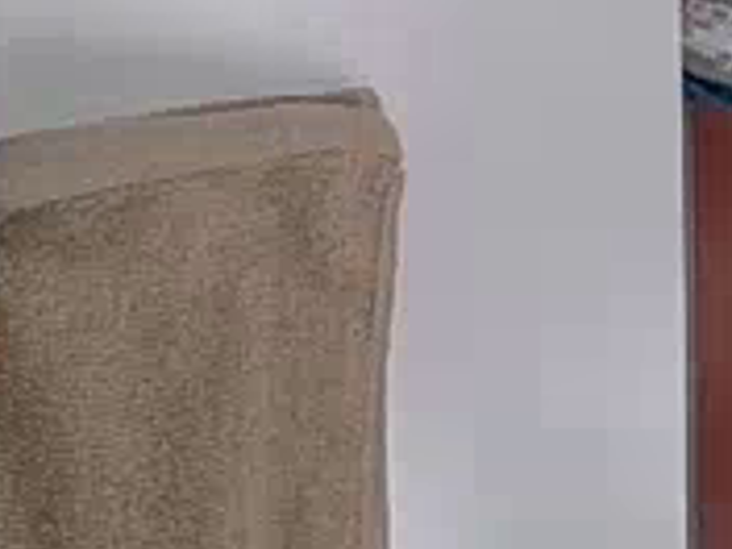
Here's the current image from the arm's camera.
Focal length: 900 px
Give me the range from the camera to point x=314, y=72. 27.4 centimeters
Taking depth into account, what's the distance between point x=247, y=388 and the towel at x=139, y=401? 3.5 centimeters
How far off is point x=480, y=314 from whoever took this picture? 33.9 centimeters
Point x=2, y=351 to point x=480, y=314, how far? 17.6 centimeters
